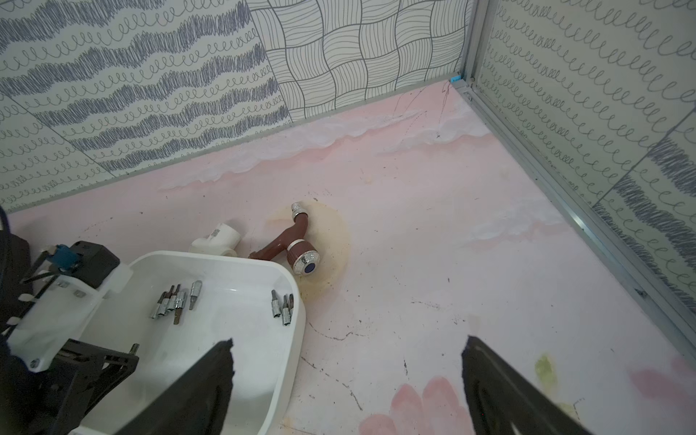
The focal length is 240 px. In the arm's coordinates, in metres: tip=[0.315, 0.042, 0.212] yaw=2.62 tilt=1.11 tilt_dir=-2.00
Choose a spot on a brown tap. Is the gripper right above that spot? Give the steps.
Brown tap: at (303, 256)
Going straight down, the gripper lands at: (379, 386)
Offset right in the picture ≈ -0.082 m
Offset up in the picture ≈ 0.123 m
Picture right, in the arm's axes = (cos(yaw), sin(yaw)) = (cos(2.62), sin(2.62)) = (-0.867, 0.498)
Picture up, in the arm's axes = (-sin(yaw), cos(yaw)) = (-0.498, -0.867)
Move = offset right × picture right + offset up × picture up = -0.082 × (-0.867, 0.498) + 0.123 × (-0.498, -0.867) = (0.010, -0.147) m
Goal = tip + move = (0.315, 0.042) + (0.010, -0.147) = (0.325, -0.105) m
Length of the move = √(0.010² + (-0.147)²) = 0.147 m
Lined up (within 0.02 m)? 0.147 ≥ 0.02, so no
